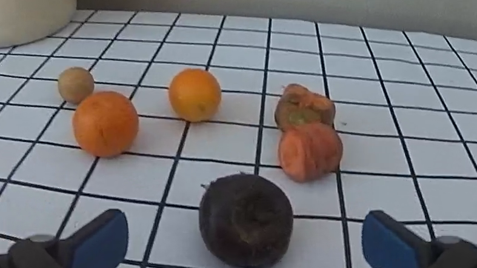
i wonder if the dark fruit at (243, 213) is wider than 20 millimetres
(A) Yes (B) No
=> (A) Yes
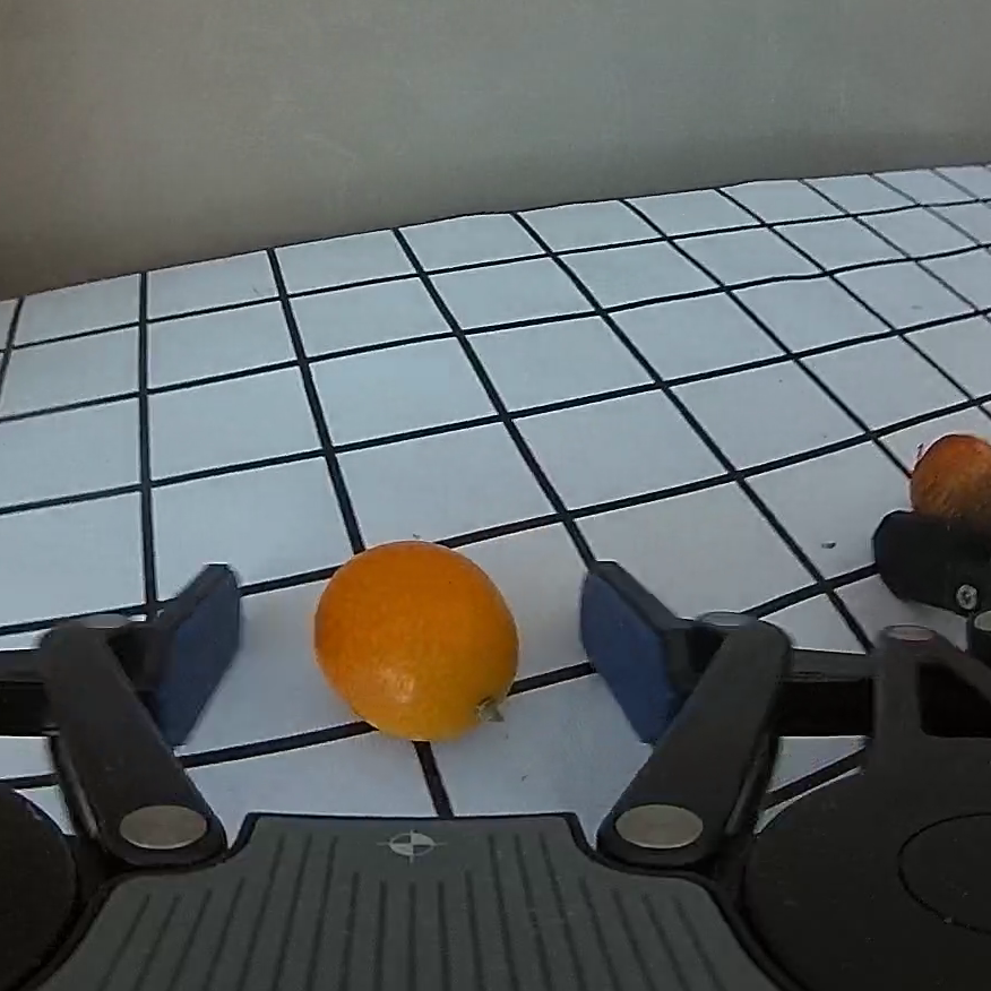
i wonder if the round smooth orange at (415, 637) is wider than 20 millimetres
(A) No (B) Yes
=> (B) Yes
